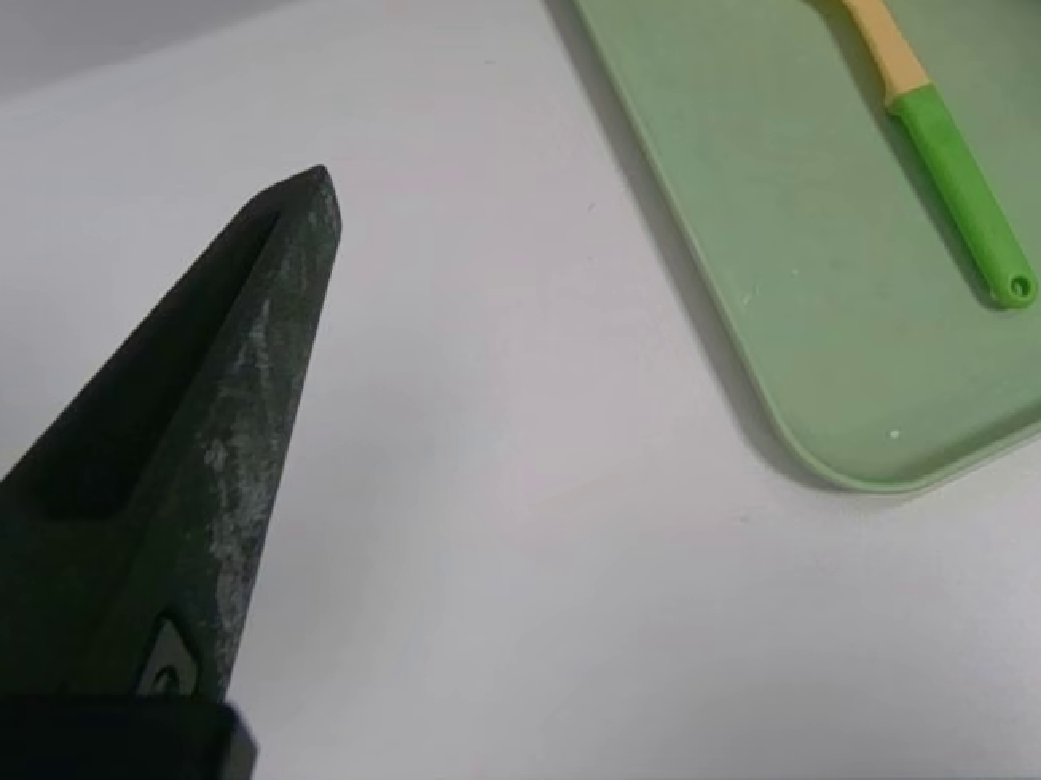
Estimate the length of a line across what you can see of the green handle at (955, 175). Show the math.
True size ≈ 7.6 cm
Edges: (908, 91), (1027, 304)
Size in the image = sqrt((1027 - 908)^2 + (304 - 91)^2) = 244 px
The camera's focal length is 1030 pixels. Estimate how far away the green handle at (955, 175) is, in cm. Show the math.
Distance from the camera = focal length * true size / size in the image = 1030 * 7.6 / 244 = 32.1 cm
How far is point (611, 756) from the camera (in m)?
0.275
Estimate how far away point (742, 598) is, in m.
0.290
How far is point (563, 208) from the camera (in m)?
0.323
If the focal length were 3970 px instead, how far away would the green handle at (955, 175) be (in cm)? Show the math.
Distance from the camera = focal length * true size / size in the image = 3970 * 7.6 / 244 = 123.7 cm
